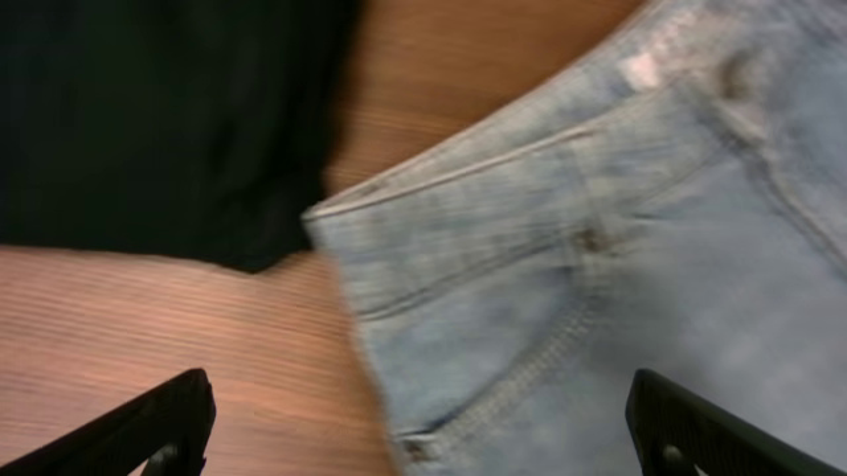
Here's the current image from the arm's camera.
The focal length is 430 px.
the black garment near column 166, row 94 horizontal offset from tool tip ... 8 cm left
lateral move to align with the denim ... 8 cm right
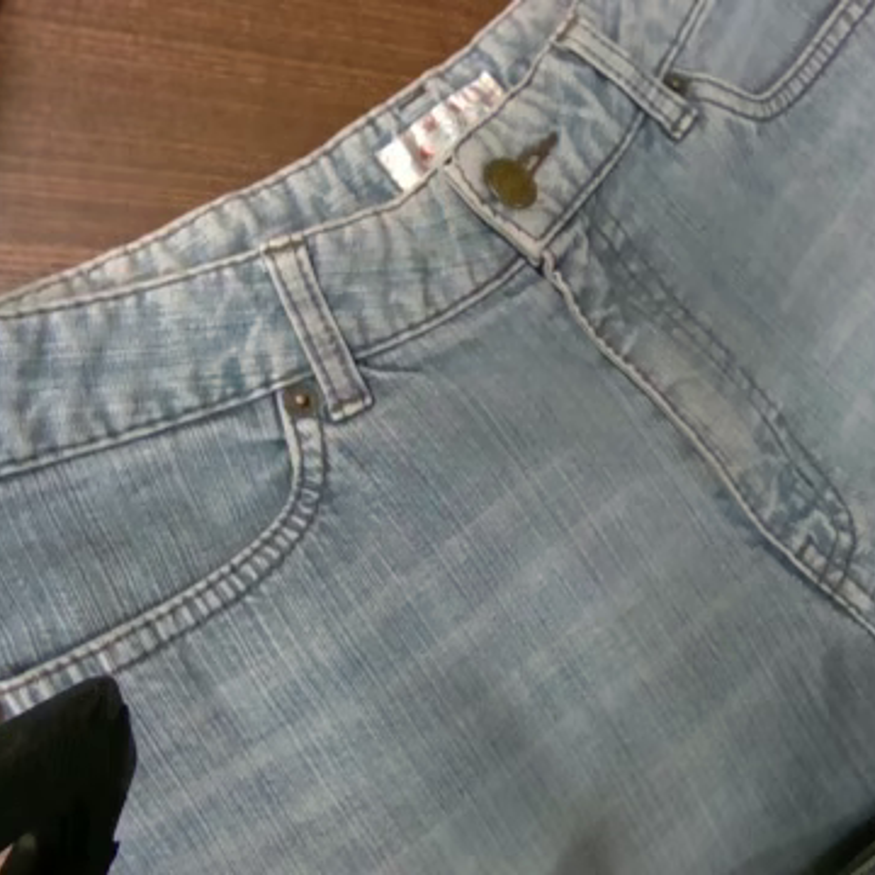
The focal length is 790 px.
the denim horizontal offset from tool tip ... 9 cm right
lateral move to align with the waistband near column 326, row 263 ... 6 cm left
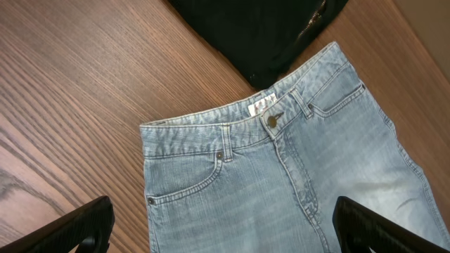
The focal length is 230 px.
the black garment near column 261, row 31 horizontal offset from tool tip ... 5 cm right
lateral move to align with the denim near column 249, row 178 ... 4 cm right
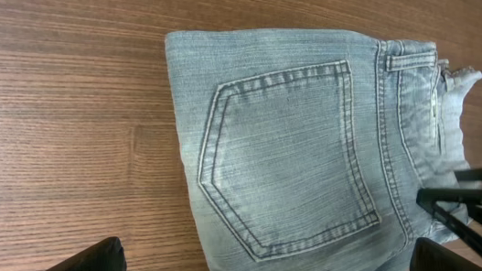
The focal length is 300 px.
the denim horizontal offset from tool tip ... 4 cm right
